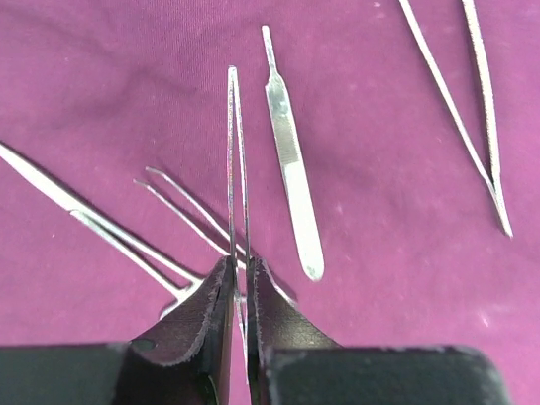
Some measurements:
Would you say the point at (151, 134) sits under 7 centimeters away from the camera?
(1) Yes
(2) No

2

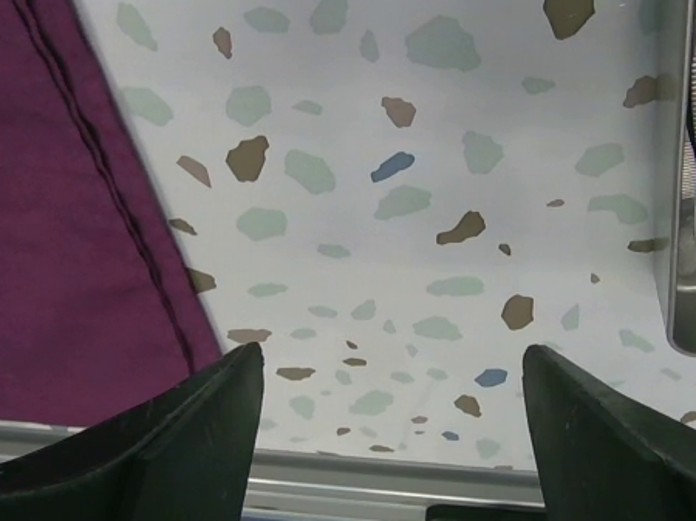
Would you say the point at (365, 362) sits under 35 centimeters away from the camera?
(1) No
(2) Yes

2

